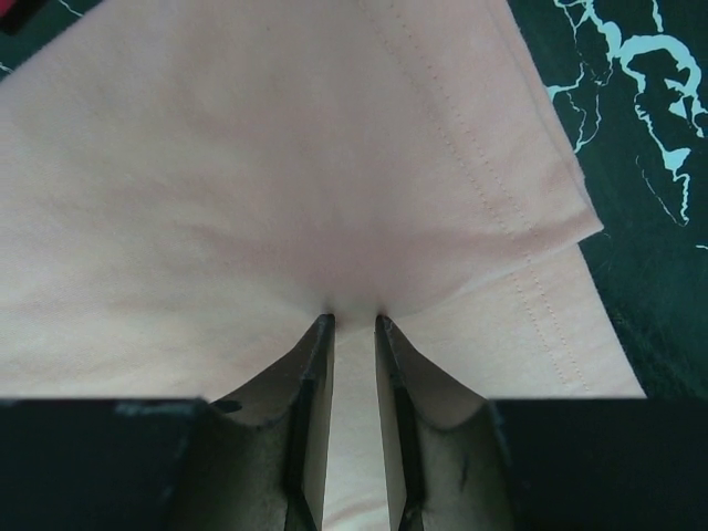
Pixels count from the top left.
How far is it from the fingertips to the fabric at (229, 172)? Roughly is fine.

6 centimetres.

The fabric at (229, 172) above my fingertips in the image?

Yes.

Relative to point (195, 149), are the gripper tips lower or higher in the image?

Lower.

